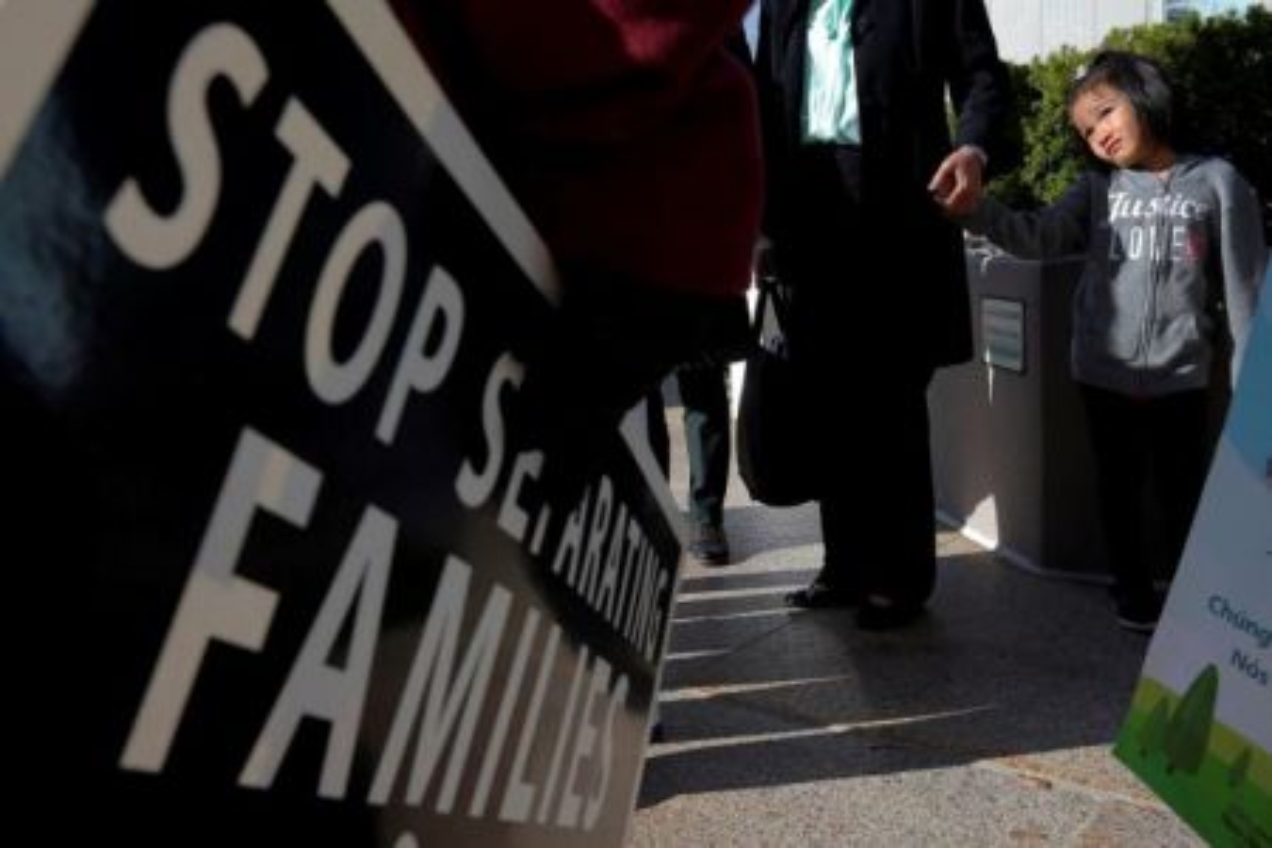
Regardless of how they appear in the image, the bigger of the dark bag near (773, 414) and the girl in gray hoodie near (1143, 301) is the girl in gray hoodie.
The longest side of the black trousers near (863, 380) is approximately 0.89 metres.
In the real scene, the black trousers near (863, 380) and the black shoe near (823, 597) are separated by 0.56 metres, point to point.
